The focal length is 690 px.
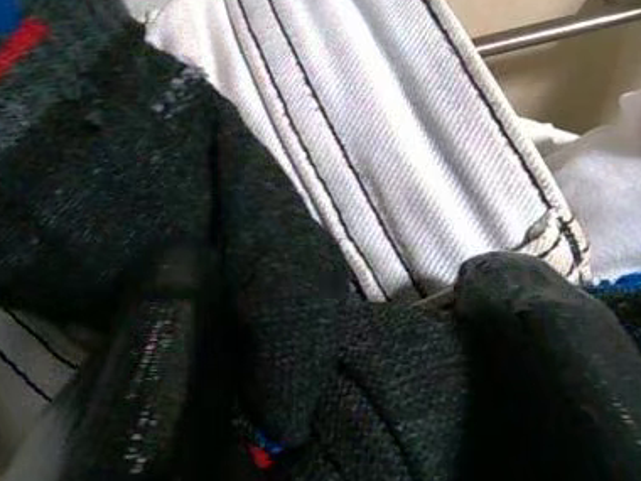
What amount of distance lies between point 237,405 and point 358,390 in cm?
1.5

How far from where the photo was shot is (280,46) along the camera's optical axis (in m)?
0.117

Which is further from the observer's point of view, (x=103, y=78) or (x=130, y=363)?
(x=103, y=78)

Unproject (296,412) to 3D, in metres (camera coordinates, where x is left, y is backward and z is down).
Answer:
(0.003, -0.080, 0.020)

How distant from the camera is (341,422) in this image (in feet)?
0.260

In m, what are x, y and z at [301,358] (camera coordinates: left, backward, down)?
(0.002, -0.081, 0.014)

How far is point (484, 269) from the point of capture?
0.092 m

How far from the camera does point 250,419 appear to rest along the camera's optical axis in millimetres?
82

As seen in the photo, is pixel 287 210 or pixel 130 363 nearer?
pixel 130 363

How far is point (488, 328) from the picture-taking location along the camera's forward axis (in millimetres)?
83

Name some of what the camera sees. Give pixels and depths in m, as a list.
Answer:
- dark knitted sock [58, 186]: 0.090 m

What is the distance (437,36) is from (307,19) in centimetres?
2.3

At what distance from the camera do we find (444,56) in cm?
10.9

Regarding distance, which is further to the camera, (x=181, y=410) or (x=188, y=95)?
(x=188, y=95)

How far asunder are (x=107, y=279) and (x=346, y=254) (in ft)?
0.117

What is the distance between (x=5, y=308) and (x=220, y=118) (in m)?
0.043

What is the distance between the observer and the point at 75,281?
3.76 inches

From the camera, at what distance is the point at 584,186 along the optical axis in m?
0.115
